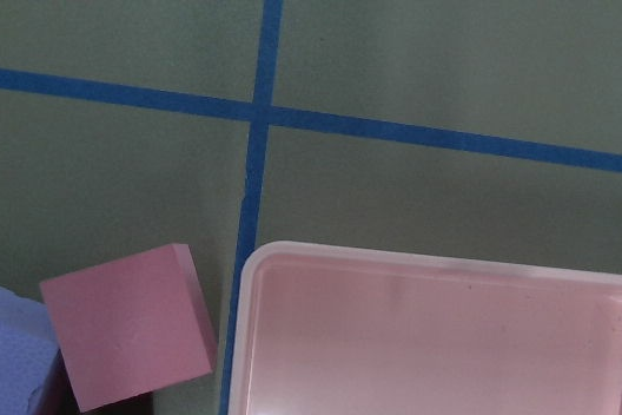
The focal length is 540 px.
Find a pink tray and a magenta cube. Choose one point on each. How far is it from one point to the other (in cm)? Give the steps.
Pink tray: pixel (437, 412), depth ≈ 31.3 cm
Magenta cube: pixel (131, 321), depth ≈ 23.7 cm
Gap across the image ≈ 16.4 cm
Depth gap = 31.3 - 23.7 = 7.6 cm
Straight-line distance = sqrt(gap across the image^2 + depth gap^2) = sqrt(16.4^2 + 7.6^2) = 18.1 cm
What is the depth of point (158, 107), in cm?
28.7
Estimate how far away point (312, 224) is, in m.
0.30
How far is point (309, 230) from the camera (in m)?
0.30
